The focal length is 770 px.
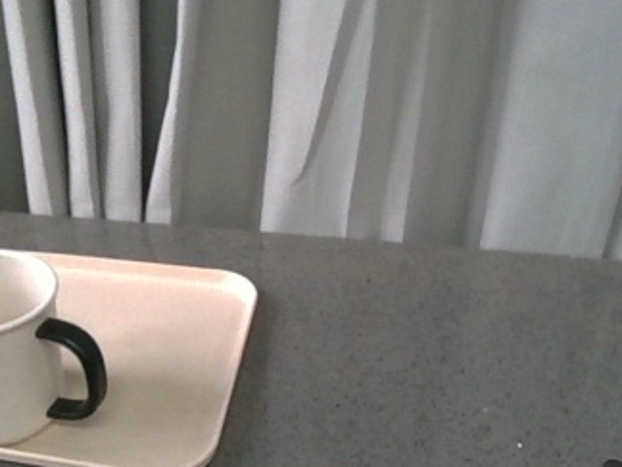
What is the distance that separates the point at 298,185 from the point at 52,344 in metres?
0.296

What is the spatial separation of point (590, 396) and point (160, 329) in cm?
29.2

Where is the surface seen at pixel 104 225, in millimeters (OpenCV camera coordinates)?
(-190, -7, 689)

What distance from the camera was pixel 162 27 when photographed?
623 millimetres

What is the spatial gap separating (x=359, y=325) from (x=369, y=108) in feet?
0.559

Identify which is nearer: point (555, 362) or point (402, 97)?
point (555, 362)

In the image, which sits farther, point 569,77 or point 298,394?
point 569,77

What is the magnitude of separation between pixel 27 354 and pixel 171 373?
0.117m

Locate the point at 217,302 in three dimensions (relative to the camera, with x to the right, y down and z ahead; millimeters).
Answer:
(-71, 53, 578)

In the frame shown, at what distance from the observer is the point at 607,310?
611 millimetres

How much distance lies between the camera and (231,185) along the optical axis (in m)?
0.697

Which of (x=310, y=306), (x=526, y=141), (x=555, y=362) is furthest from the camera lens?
(x=526, y=141)

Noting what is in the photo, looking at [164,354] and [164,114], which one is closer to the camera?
[164,354]

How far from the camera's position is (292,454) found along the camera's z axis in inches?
17.27

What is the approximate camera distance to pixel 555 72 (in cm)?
59.8

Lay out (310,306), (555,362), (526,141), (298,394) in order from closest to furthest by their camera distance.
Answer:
(298,394) → (555,362) → (310,306) → (526,141)

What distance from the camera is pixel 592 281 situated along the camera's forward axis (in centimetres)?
65.0

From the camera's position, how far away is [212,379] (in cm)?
49.3

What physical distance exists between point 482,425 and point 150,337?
23.0 cm

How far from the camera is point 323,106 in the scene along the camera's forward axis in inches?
24.14

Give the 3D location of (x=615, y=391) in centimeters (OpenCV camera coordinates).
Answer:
(19.7, 10.4, 51.7)

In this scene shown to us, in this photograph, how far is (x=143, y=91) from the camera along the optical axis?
0.651 meters

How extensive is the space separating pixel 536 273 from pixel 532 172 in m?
0.083
